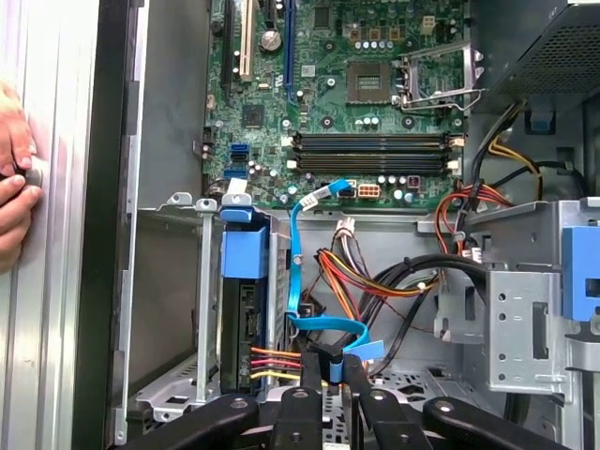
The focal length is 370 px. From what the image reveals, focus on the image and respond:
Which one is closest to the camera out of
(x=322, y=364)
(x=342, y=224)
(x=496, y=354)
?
(x=322, y=364)

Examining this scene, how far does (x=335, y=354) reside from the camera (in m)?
0.162

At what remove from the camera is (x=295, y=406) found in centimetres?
10.5

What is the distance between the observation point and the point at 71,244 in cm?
39.4

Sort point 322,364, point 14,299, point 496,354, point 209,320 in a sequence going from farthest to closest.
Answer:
point 14,299 → point 209,320 → point 496,354 → point 322,364

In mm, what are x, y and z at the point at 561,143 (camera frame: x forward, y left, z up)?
(338, -241, 79)

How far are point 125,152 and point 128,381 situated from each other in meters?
0.128

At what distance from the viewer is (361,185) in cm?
33.6

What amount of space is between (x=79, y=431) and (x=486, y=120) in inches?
15.44

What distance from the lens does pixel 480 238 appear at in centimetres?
29.7

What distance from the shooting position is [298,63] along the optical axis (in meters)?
0.361

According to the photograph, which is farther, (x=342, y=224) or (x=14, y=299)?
(x=14, y=299)

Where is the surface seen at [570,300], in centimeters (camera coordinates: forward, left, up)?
(17.8, -13.2, -3.4)

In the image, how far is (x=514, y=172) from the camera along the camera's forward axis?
1.114ft

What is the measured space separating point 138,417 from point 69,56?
1.304ft

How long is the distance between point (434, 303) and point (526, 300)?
16.5 centimetres

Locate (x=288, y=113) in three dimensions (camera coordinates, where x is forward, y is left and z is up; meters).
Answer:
(0.359, 0.011, 0.112)

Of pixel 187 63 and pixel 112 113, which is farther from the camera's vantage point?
pixel 187 63

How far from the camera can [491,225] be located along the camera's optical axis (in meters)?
0.271

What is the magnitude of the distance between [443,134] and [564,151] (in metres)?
0.116

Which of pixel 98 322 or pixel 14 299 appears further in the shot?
pixel 14 299

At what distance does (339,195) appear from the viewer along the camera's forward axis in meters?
0.339

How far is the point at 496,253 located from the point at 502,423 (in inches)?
7.52
